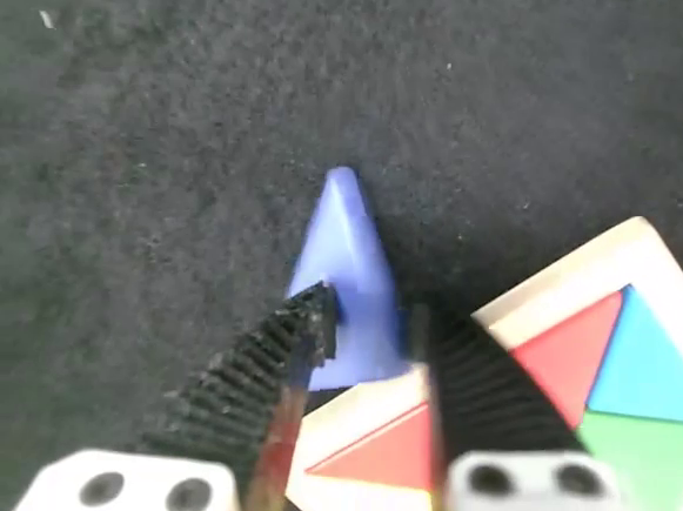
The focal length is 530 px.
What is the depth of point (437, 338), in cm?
11.2
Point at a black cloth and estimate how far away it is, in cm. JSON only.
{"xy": [519, 102], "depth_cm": 11.3}
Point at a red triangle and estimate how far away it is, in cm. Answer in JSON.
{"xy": [562, 357], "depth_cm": 13.1}
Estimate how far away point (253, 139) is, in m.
0.119
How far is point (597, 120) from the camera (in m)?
0.114
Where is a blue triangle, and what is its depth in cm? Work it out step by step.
Position in the image: (343, 255)
Opposite edges: (320, 197), (362, 380)
Size in pixels = sqrt((362 - 320)^2 + (380 - 197)^2) = 188 px
Actual size ≈ 4.5 cm
Distance from the camera = focal length * actual size / size in pixels = 530 * 4.5 / 188 = 12.7 cm
